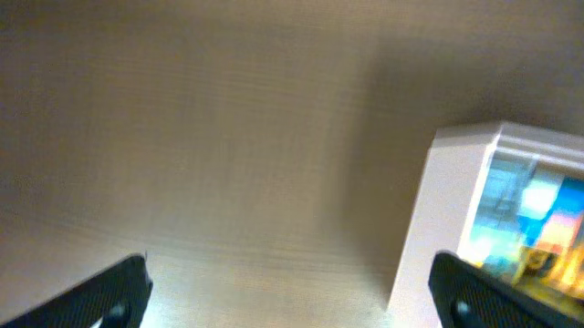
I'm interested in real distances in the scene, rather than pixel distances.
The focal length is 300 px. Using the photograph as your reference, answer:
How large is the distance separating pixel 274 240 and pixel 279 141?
108 millimetres

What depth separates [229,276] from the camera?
0.328 m

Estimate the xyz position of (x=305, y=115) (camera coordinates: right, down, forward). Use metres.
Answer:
(0.013, -0.053, 0.316)

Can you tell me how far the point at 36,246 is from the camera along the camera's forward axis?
0.341 meters

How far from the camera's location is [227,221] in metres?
0.326

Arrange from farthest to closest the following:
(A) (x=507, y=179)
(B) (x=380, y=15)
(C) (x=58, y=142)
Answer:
(C) (x=58, y=142) > (B) (x=380, y=15) > (A) (x=507, y=179)

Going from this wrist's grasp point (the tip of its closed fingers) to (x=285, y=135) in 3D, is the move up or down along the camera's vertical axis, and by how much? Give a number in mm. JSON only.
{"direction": "up", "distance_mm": 66}

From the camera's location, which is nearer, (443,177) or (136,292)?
(136,292)

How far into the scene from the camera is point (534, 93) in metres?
0.300

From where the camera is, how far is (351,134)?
1.029 feet

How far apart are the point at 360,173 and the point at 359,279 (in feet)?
0.375

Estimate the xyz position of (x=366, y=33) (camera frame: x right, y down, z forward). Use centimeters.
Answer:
(7.7, -13.8, 30.9)

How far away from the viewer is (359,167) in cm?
31.5

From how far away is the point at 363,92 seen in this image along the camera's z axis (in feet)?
1.021

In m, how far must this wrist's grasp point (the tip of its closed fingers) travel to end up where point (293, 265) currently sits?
0.240

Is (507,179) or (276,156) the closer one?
(507,179)

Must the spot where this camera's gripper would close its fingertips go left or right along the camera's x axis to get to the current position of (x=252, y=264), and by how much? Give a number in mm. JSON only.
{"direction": "left", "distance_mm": 44}

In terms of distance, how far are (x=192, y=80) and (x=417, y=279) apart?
1.009 feet

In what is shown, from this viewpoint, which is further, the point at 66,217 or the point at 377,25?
the point at 66,217

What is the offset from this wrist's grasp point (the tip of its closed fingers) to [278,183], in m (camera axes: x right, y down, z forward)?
(-0.014, -0.014, 0.225)

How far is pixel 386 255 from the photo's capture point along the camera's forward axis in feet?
1.036

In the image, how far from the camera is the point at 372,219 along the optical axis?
31.6cm

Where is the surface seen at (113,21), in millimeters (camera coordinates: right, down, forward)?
(-199, -160, 325)

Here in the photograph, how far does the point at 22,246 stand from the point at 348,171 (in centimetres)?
38.5

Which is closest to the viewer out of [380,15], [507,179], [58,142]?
[507,179]

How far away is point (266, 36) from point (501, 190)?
0.867 feet

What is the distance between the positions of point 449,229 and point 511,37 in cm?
21.6
